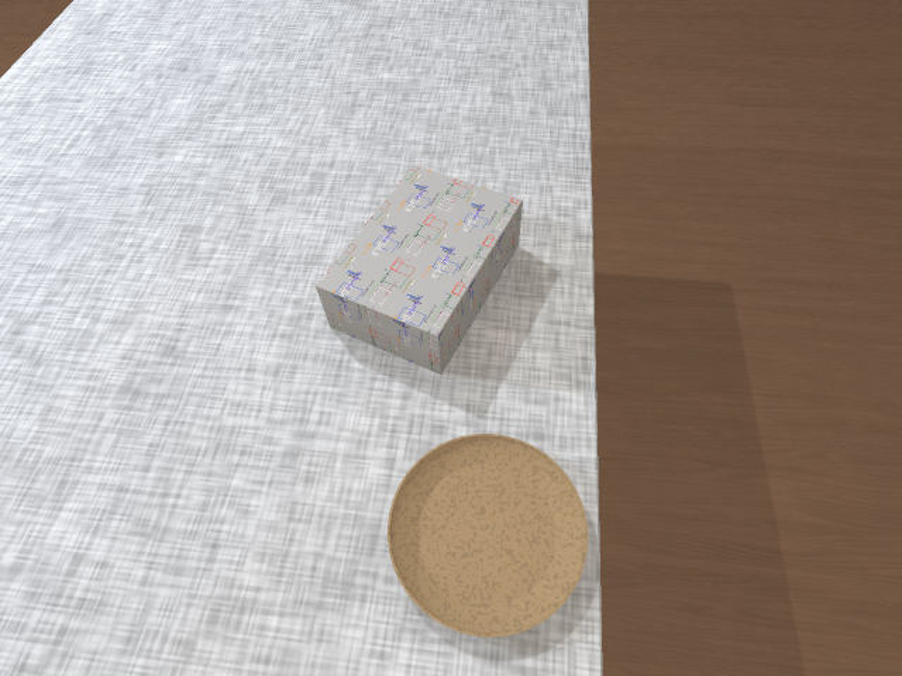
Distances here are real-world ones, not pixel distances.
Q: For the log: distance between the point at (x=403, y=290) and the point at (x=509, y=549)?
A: 0.263 m
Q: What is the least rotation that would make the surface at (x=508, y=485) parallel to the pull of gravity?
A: 90 degrees
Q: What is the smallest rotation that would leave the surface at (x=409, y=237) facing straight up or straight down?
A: 0 degrees
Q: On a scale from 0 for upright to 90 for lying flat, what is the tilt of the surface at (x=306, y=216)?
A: 90 degrees
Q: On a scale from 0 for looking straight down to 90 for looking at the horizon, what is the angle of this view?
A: 34 degrees
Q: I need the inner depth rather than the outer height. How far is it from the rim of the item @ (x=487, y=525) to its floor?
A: 0.014 m
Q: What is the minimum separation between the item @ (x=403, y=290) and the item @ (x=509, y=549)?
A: 0.081 m
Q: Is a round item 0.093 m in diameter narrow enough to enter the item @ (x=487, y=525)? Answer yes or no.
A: yes
